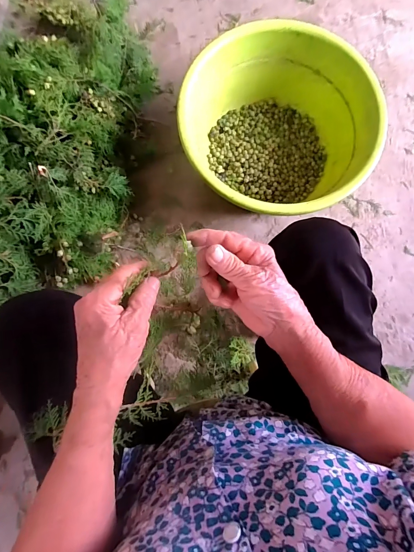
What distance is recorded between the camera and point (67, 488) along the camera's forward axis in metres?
0.236

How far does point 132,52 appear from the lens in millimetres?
800

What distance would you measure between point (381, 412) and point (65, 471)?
0.281 m

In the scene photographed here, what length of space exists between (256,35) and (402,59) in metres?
0.507

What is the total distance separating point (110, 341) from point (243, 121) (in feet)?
2.564

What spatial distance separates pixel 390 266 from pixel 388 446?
64.3cm

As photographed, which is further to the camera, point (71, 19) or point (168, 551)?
point (71, 19)

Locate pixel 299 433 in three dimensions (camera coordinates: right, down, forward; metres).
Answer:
(0.095, 0.161, 0.299)

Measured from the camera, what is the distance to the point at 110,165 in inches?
30.44

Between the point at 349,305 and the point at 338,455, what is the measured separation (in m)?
0.149

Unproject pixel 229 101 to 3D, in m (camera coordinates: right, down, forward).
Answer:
(0.063, -0.485, 0.815)

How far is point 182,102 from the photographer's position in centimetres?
65.3

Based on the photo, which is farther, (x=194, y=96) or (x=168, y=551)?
(x=194, y=96)

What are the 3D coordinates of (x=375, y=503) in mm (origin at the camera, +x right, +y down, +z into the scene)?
(124, 167, 215)

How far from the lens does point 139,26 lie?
2.816 ft

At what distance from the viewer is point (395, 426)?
0.881 ft

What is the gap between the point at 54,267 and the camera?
2.440 feet

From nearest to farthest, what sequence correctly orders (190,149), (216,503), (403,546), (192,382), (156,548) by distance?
(403,546) < (156,548) < (216,503) < (190,149) < (192,382)

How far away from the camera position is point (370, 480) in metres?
0.228

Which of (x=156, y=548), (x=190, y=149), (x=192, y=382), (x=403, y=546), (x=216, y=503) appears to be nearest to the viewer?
(x=403, y=546)

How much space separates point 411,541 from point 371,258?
72.1 cm

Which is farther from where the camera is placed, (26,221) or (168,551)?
(26,221)

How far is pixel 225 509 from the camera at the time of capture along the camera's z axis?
0.232 meters
